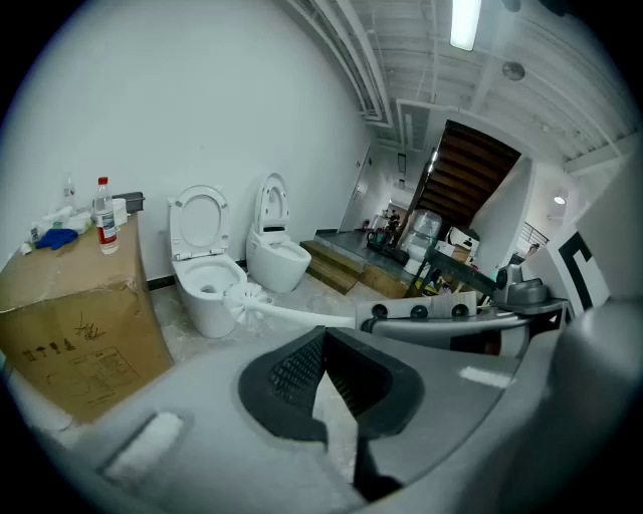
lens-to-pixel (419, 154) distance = 2681 mm.
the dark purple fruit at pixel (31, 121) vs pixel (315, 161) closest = Not in frame.
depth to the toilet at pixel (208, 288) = 849 mm.
